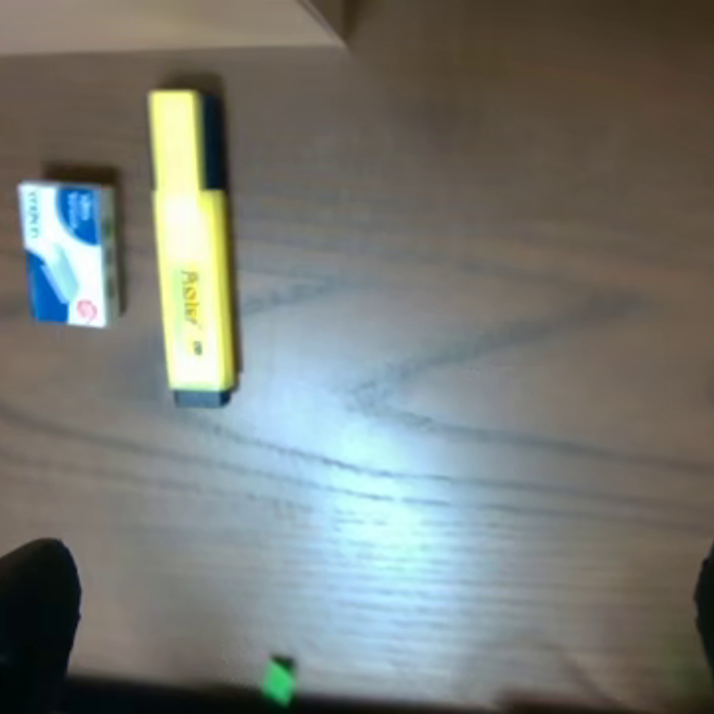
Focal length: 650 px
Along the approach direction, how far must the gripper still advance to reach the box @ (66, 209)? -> Around 15.7cm to go.
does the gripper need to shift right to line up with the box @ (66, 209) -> no
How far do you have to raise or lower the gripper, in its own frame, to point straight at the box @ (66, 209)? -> About 2.3cm up.
